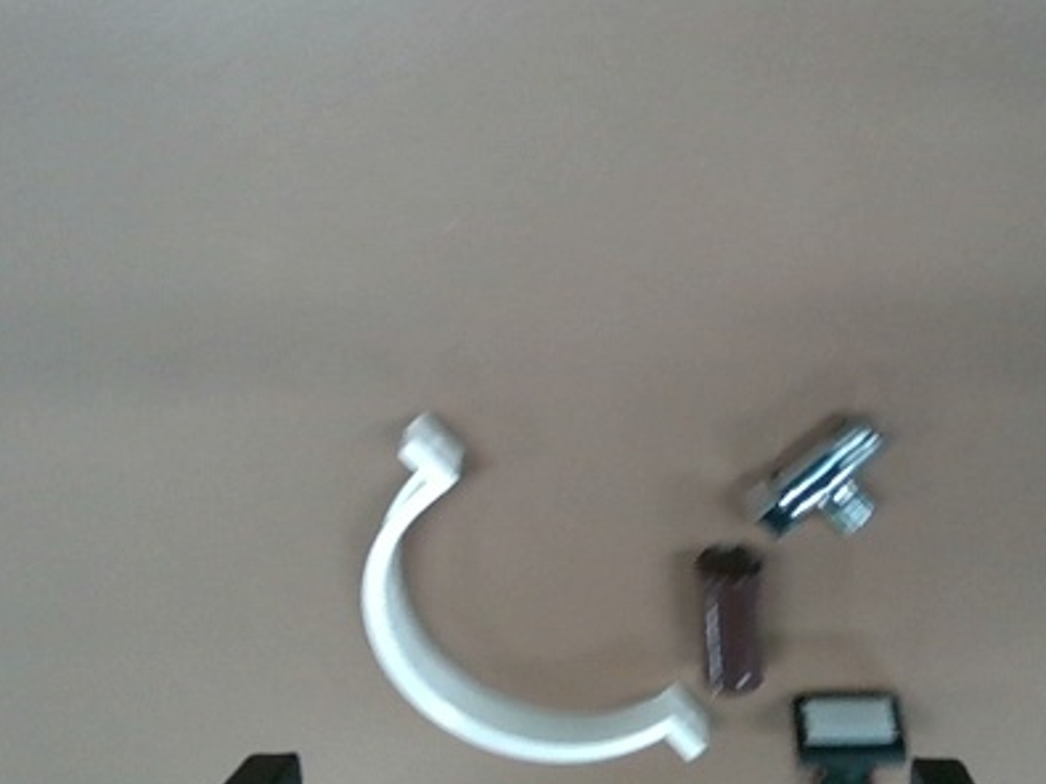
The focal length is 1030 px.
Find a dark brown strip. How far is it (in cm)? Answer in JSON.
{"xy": [729, 621], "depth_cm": 43.0}
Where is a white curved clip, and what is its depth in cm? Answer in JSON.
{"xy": [432, 687], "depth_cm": 46.7}
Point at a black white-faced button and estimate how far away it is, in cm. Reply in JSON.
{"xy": [851, 729], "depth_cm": 45.7}
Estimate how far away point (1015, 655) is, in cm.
46.8
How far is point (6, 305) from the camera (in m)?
0.412
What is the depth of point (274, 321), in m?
0.411
